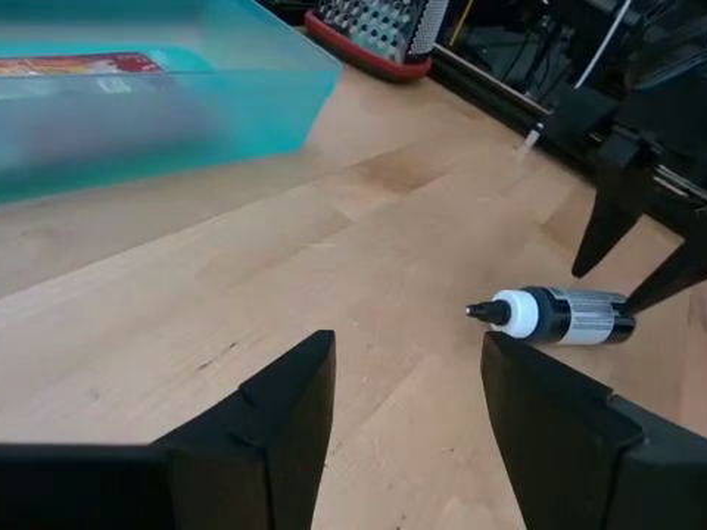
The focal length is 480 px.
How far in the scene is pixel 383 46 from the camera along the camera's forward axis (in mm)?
548

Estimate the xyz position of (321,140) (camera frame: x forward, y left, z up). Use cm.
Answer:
(39.8, 2.6, 10.3)

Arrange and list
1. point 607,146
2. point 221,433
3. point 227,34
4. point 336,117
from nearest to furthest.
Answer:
point 221,433
point 607,146
point 227,34
point 336,117

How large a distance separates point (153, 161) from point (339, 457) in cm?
19.7

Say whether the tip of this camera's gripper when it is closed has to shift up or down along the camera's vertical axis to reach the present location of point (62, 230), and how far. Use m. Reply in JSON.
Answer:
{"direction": "up", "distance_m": 0.037}

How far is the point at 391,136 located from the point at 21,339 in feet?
1.152

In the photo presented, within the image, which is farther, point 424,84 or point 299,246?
point 424,84

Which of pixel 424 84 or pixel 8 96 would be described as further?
pixel 424 84

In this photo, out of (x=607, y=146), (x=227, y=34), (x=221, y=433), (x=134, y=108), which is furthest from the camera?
(x=227, y=34)

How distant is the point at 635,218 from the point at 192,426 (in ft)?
0.995

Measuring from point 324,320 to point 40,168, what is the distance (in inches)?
6.24

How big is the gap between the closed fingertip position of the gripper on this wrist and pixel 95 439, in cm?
12.8

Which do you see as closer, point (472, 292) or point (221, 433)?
point (221, 433)

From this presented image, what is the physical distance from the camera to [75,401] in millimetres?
177

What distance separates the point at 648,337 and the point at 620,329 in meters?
0.081

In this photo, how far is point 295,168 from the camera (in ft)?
1.156

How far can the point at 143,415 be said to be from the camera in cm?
18.2

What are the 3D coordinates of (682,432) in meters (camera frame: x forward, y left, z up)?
(0.062, -0.044, -0.022)

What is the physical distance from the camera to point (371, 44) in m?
0.552

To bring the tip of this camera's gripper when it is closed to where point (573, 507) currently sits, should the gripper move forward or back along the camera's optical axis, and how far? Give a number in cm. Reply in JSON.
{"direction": "back", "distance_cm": 4.2}

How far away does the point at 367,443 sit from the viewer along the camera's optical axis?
8.17 inches

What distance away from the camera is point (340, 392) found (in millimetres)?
222

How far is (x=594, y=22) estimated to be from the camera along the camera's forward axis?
0.916 meters

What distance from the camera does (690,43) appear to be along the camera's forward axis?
219 millimetres

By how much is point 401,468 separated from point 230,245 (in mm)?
148

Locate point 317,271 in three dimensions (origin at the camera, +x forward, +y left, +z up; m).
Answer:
(0.277, 0.021, -0.004)

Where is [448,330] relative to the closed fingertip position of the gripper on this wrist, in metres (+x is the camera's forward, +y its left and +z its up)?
(0.171, -0.044, -0.019)
